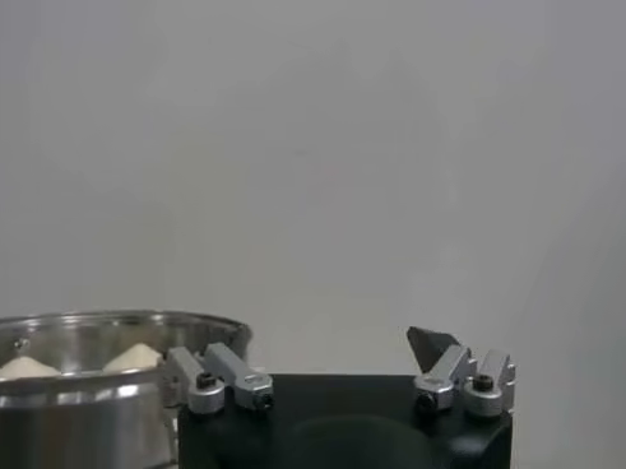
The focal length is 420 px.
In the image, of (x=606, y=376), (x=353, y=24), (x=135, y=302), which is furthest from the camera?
(x=135, y=302)

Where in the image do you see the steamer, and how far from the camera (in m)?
(52, 335), 0.486 m

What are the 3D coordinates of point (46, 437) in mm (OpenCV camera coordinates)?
(-161, 123, 248)

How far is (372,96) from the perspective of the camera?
0.639 meters

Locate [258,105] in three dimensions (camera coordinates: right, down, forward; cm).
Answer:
(-9.1, -21.3, 68.8)

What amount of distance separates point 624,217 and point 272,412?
619 millimetres

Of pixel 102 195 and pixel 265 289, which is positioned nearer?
pixel 265 289

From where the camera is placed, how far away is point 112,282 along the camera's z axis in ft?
2.424

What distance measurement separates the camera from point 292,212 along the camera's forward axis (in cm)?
66.1

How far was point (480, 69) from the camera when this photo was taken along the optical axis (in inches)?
23.99

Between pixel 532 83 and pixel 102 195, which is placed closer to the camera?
pixel 532 83

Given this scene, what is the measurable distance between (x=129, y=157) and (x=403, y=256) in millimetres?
513

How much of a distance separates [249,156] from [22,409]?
50.5cm

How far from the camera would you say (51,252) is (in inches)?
30.68

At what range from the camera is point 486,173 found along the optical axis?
2.002 feet

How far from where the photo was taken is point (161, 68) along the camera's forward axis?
723mm

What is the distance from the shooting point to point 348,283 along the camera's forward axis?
2.069 feet

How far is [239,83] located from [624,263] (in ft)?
2.082
